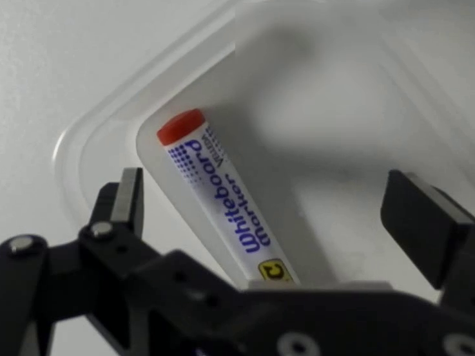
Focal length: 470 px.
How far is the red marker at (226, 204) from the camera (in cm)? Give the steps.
Physical size ≈ 1.7 cm
Edges: (209, 215), (248, 192)
Size in the image = √((248 - 209)² + (215 - 192)²) = 45 px
Depth = focal length · physical size / size in the image = 470 · 1.7 / 45 = 17.8 cm
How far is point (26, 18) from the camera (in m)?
0.19
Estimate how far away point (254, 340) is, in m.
0.07
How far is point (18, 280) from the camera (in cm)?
9.8
